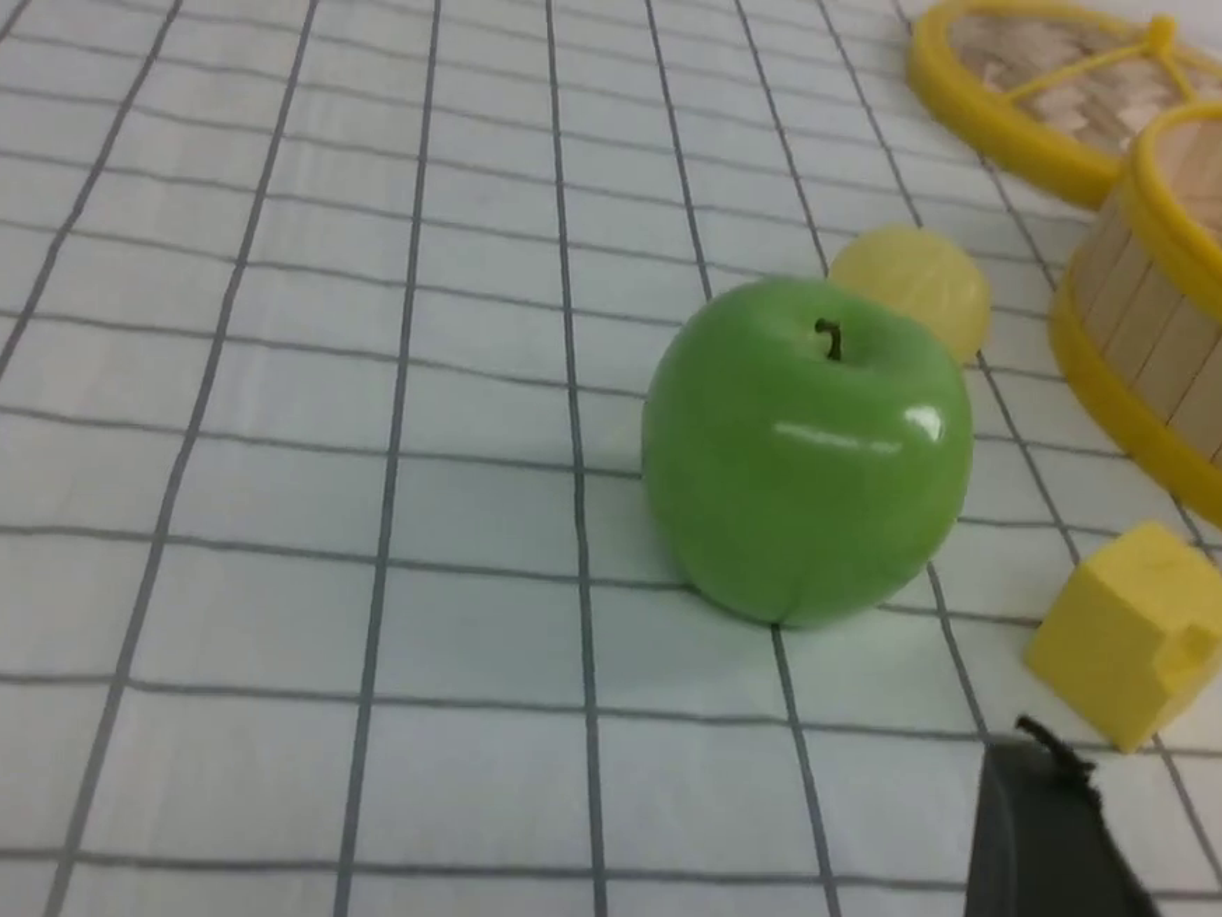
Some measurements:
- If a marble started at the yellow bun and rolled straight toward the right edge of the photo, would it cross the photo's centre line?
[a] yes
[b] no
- [b]
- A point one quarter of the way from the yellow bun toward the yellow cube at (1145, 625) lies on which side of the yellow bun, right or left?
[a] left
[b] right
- [b]
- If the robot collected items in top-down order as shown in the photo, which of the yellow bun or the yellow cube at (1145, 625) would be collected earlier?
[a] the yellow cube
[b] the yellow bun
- [b]
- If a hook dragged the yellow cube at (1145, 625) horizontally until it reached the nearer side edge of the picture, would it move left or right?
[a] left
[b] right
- [b]
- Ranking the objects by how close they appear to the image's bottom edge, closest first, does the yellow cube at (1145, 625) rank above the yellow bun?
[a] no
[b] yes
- [b]
